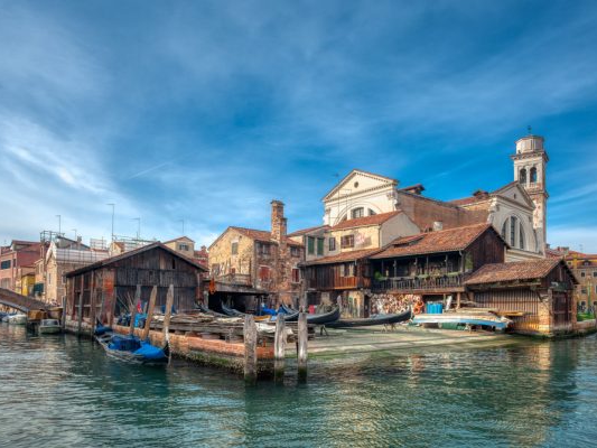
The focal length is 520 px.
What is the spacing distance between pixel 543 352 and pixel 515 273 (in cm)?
789

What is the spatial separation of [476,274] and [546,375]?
1730 cm

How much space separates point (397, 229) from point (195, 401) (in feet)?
105

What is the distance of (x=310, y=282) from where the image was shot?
44033 millimetres

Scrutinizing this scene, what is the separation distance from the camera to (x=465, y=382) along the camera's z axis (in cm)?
1613

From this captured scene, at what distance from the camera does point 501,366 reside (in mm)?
19355

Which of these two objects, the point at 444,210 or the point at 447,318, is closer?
the point at 447,318

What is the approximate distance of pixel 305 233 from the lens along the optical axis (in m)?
47.5

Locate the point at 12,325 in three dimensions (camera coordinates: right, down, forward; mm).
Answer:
(-28465, 10142, 53917)

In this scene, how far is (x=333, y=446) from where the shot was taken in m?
10.0

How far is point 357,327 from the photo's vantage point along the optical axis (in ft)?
109

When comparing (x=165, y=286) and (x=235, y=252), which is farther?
(x=235, y=252)

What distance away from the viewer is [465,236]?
35.8 m

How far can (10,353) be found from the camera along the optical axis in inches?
1054

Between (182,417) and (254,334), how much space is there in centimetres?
414

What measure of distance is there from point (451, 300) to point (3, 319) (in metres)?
47.8

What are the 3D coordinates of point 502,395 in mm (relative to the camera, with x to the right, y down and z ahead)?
(5622, 4744, 14193)

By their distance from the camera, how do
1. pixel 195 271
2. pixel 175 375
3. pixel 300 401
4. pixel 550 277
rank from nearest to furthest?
pixel 300 401 < pixel 175 375 < pixel 550 277 < pixel 195 271

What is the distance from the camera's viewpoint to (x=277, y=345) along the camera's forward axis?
52.1 feet

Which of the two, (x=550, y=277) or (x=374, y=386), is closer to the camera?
(x=374, y=386)

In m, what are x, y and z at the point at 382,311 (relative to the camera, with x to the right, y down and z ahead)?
(6.32, 6.61, 39.07)

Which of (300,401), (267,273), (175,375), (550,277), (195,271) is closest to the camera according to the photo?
(300,401)

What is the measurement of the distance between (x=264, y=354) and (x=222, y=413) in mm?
3694
